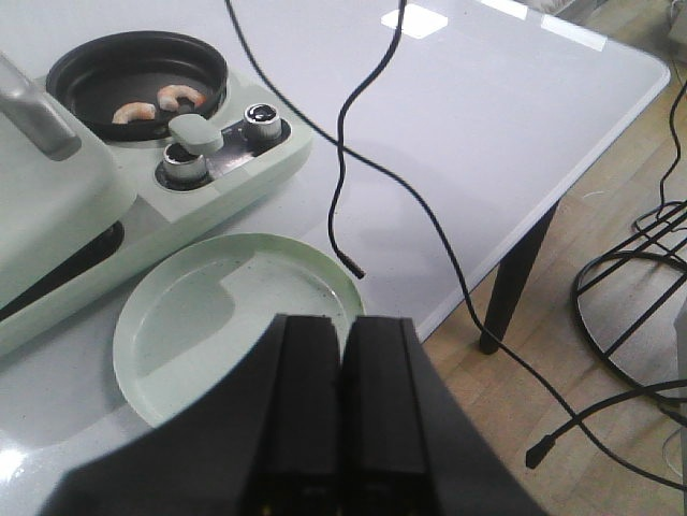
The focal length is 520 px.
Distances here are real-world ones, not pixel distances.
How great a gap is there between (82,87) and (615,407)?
4.100 feet

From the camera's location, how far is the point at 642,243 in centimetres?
158.1

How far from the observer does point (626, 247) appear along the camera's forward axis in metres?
1.559

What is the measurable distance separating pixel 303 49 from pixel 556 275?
1.070 m

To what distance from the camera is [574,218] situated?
1637 millimetres

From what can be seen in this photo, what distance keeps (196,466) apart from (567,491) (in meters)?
1.231

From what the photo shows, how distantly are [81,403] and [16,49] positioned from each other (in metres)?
0.512

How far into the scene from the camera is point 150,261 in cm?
41.5

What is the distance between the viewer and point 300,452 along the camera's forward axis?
7.4 cm

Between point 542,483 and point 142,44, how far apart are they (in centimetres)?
108.8

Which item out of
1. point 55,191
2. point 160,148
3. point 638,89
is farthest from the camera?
point 638,89

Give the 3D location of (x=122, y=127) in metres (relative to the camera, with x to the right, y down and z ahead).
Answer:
(-0.191, -0.092, 0.458)

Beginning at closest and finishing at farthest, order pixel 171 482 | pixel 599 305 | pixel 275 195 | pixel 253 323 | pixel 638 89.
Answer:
pixel 171 482, pixel 253 323, pixel 275 195, pixel 638 89, pixel 599 305

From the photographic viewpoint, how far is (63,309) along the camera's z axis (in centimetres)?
37.2

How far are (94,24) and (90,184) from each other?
0.487m

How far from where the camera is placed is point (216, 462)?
68mm

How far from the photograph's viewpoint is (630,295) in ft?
4.786

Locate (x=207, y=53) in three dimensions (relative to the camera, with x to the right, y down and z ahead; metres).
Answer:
(-0.142, -0.187, 0.549)

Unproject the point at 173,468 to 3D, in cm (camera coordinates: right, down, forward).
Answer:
(-2.1, 2.9, 6.6)

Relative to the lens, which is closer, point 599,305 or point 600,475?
point 600,475

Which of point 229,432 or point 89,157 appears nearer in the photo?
point 229,432

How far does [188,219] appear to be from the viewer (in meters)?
0.421

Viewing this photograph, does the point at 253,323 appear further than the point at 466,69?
No
